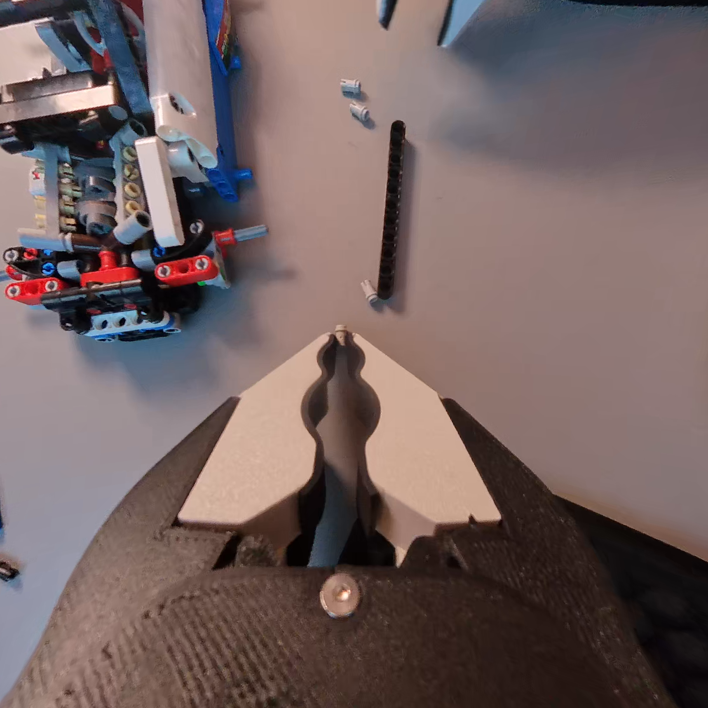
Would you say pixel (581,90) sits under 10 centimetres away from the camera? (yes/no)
no
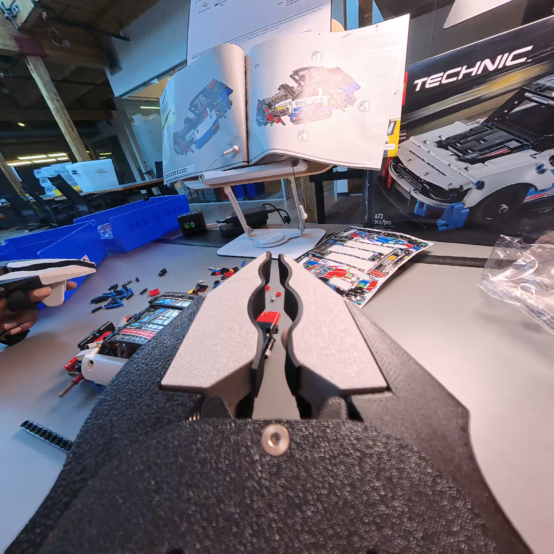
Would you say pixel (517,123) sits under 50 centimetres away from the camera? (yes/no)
yes
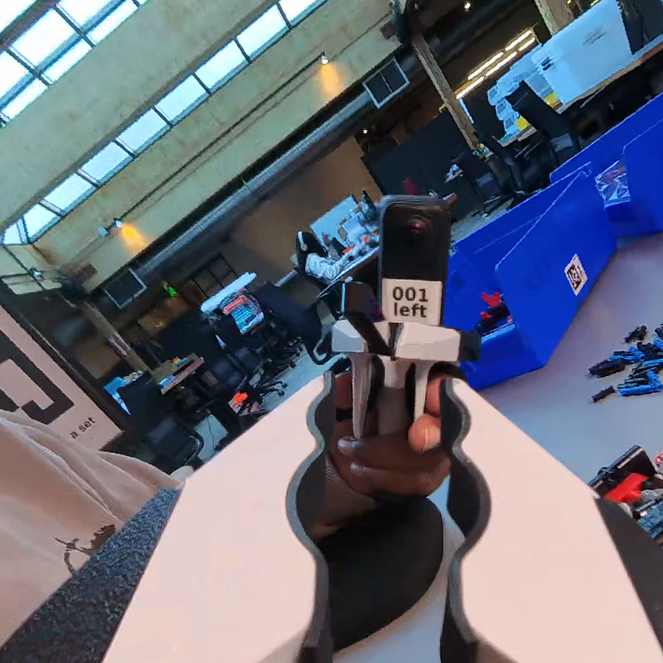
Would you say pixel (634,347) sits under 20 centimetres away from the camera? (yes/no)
no
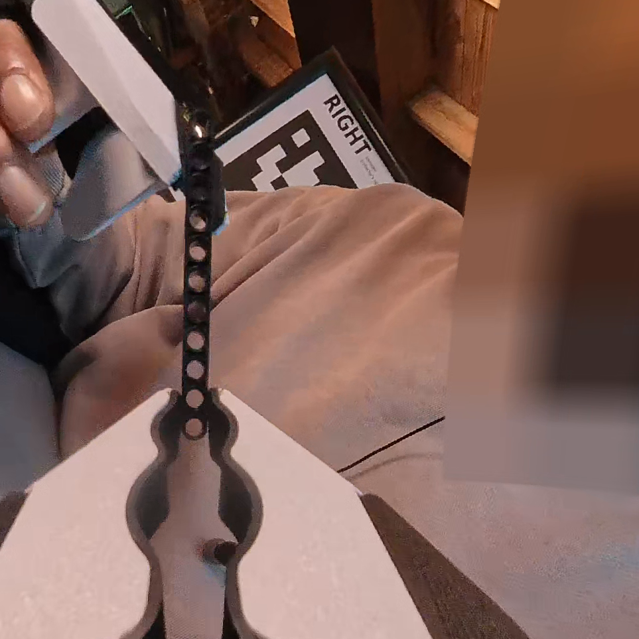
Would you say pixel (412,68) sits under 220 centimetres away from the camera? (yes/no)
no
